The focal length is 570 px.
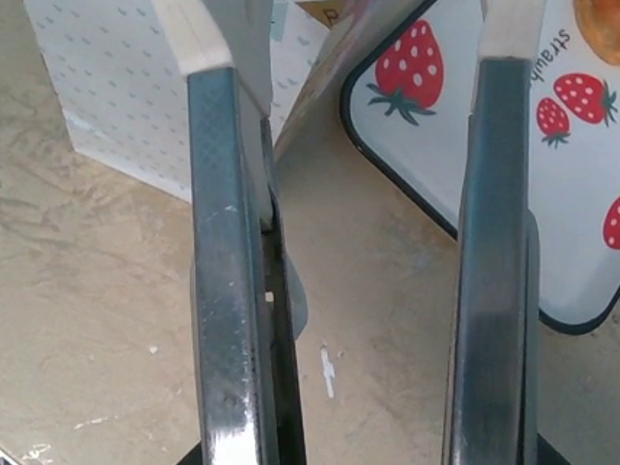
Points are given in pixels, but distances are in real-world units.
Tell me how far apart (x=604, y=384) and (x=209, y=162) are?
17.11 inches

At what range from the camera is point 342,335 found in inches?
15.07

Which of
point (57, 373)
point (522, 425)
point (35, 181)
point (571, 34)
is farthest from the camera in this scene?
point (571, 34)

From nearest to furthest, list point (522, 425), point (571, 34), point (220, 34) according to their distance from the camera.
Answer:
point (522, 425) < point (220, 34) < point (571, 34)

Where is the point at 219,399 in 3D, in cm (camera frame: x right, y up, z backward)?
(-1.1, -2.0, -7.0)

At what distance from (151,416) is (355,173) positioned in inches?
8.28

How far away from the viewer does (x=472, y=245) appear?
0.067 meters

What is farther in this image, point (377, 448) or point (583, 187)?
point (583, 187)

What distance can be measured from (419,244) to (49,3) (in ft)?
0.905

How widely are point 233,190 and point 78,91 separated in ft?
0.779

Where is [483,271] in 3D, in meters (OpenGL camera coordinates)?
(0.020, -0.005, -0.066)

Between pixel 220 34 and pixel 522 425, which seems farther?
pixel 220 34

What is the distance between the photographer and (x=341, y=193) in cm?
40.6

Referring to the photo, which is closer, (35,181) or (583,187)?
(35,181)

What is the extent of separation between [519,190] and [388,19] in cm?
41.4

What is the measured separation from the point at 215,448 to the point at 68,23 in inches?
8.14

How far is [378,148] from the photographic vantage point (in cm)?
41.6

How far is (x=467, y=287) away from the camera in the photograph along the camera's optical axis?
0.066 metres

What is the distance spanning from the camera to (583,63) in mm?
480

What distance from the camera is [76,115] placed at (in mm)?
314

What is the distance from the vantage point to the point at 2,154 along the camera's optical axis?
364mm

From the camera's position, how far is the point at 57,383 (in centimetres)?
34.2

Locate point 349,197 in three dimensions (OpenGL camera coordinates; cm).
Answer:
(2.9, 2.5, -40.7)
